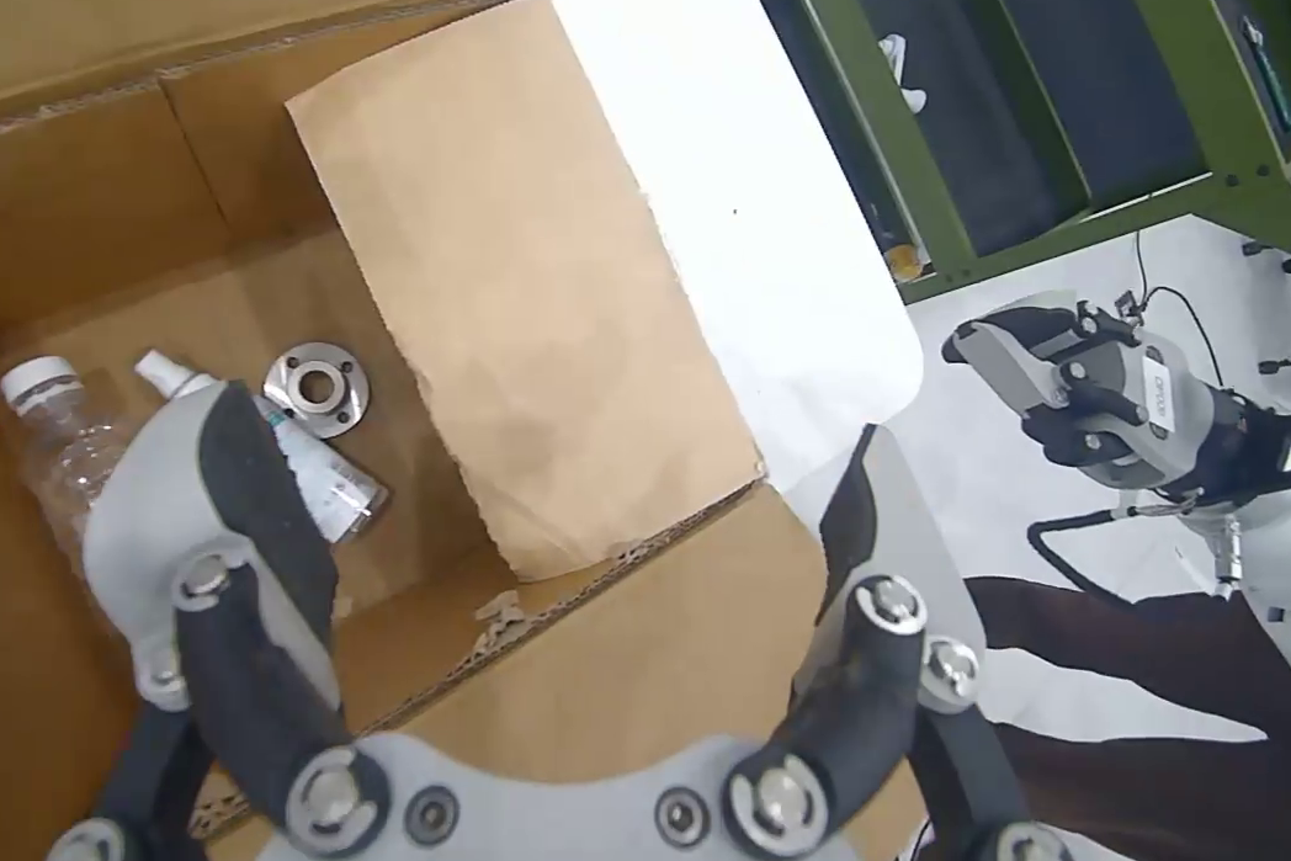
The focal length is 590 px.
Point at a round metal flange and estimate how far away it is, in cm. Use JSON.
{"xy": [319, 386], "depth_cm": 34.1}
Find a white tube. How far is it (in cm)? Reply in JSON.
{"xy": [319, 477], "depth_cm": 31.0}
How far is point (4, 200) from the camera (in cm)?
21.0
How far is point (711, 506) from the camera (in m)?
0.250
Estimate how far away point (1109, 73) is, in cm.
81.8
